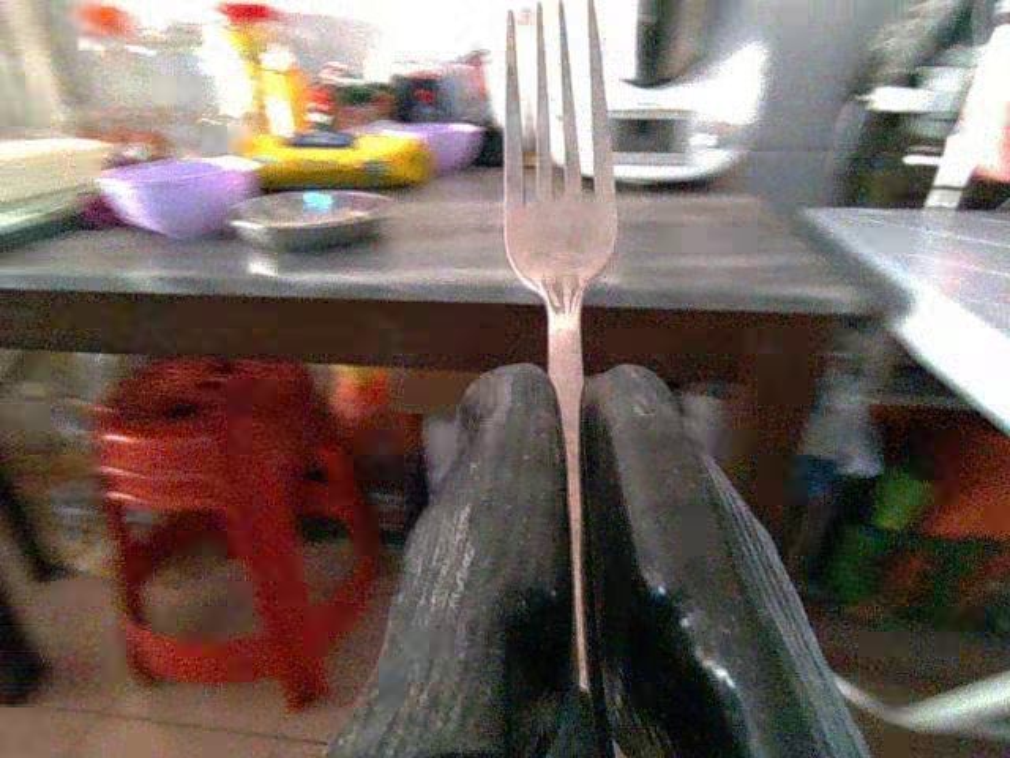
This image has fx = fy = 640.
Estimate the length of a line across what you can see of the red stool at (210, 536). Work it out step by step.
True size ≈ 37.4 cm
Opposite edges: (120, 550), (368, 513)
Apparent size = √((368 − 120)² + (550 − 513)²) = 251 px
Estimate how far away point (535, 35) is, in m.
0.133
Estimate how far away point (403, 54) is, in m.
1.086
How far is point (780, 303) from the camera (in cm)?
49.2
